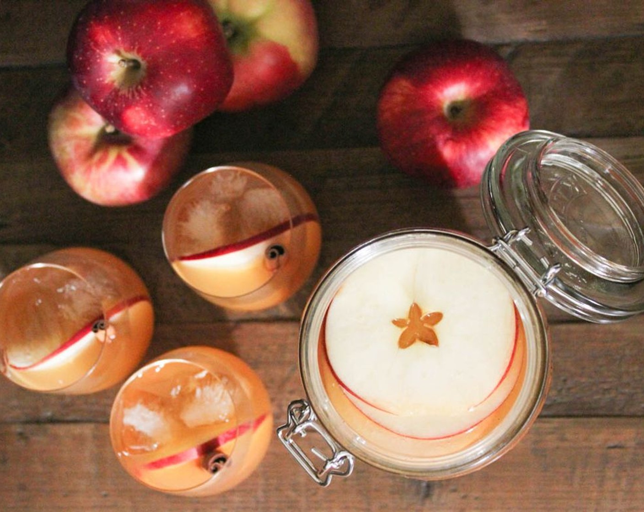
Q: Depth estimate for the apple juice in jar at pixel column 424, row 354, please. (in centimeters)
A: 43.9
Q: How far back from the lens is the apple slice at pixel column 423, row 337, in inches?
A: 17.2
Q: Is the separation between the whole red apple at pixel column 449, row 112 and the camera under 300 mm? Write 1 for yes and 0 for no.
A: 0
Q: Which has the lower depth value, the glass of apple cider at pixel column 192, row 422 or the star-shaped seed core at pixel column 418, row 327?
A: star-shaped seed core
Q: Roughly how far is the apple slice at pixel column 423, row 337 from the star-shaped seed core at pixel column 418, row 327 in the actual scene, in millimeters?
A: 4
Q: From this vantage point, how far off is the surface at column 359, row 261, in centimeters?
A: 43.7
